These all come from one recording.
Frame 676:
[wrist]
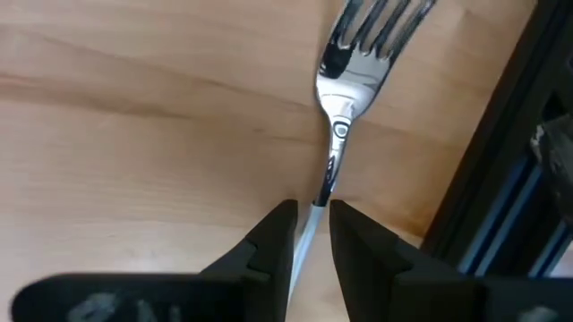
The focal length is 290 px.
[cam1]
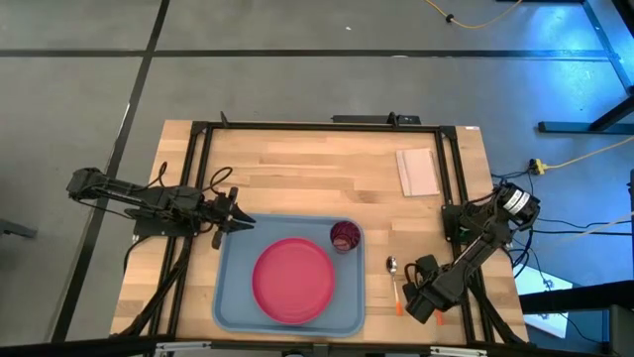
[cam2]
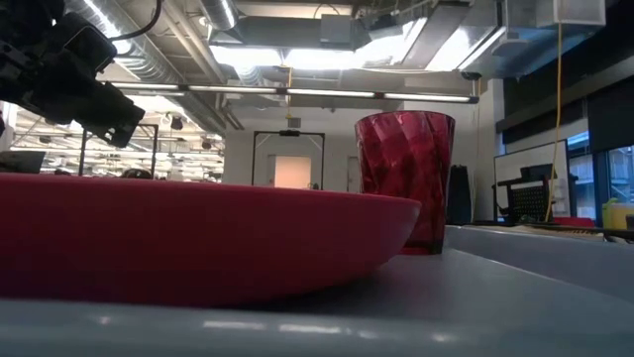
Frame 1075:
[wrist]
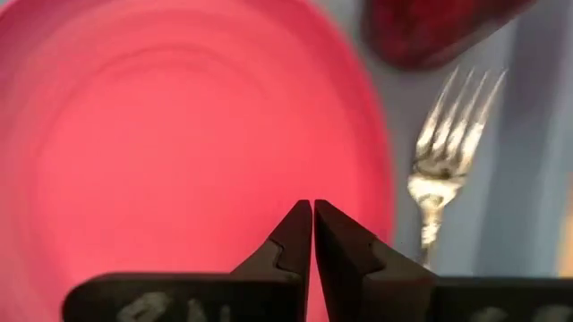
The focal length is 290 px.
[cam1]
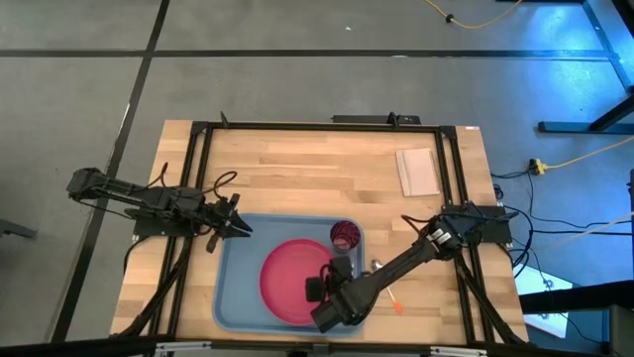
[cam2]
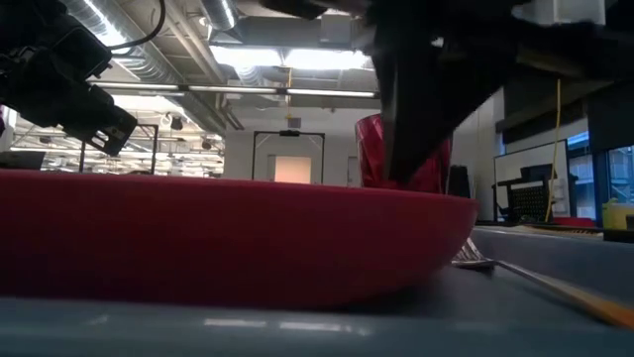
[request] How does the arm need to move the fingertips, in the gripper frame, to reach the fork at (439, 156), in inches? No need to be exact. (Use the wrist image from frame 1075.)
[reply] right: 3 inches / up: 0 inches / forward: 2 inches
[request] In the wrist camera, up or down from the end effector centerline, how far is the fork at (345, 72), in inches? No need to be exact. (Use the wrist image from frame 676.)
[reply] up: 2 inches
